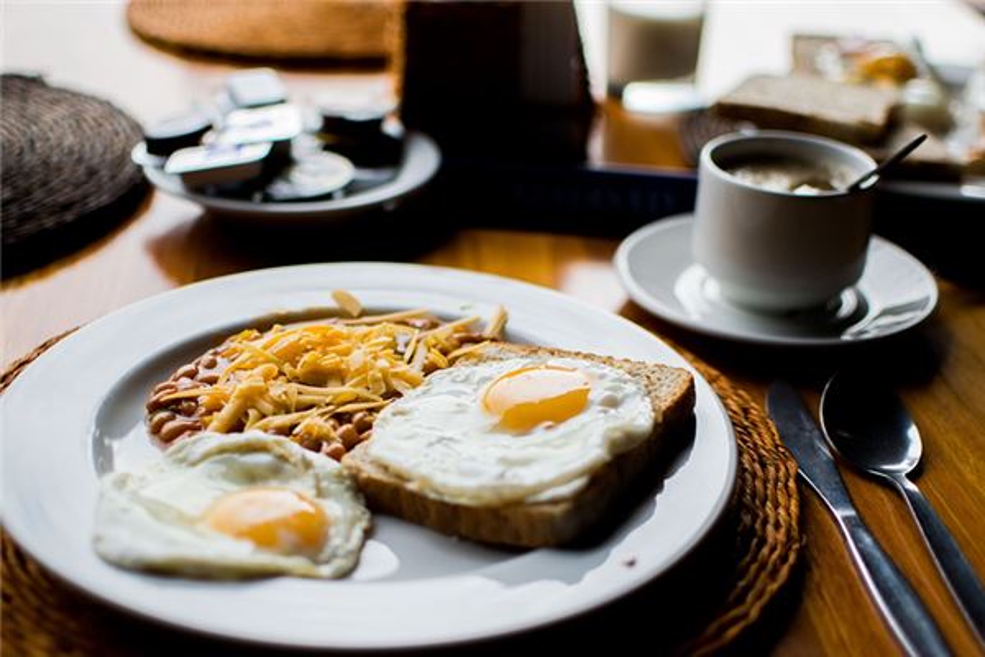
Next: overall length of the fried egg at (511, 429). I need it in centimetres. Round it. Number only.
11

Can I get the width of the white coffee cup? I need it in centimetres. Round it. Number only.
9

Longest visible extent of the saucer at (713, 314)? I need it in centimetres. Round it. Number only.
15

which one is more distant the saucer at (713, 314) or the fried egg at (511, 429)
saucer

